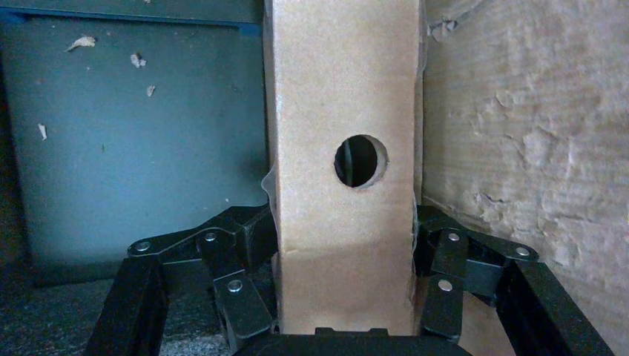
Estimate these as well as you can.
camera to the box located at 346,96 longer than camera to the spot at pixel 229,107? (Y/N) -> N
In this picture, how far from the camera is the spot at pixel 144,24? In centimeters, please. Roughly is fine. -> Approximately 21 centimeters.
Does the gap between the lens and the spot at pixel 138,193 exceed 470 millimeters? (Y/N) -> N
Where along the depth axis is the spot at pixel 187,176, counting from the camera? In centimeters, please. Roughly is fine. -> I'd say 23 centimeters.
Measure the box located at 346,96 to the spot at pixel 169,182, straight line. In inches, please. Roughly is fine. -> They're about 7 inches apart.
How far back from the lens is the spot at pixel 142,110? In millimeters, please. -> Roughly 219 millimeters.
